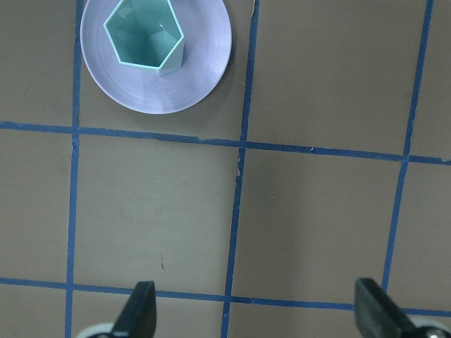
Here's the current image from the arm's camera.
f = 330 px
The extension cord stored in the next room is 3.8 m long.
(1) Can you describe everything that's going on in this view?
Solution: A camera looks down on a tan surface marked with a grid of dark blue lines. A pale purple plate holding a green, angular cup sits near the top left. Two dark gripper tips poke in along the bottom edge.
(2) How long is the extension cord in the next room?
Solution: 3.8 m
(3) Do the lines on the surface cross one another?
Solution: Yes, the lines cross to form a grid.
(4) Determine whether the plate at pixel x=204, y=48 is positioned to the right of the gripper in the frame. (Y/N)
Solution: N
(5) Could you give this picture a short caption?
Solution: A green cup rests on a pale purple plate while a gripper hovers nearby.
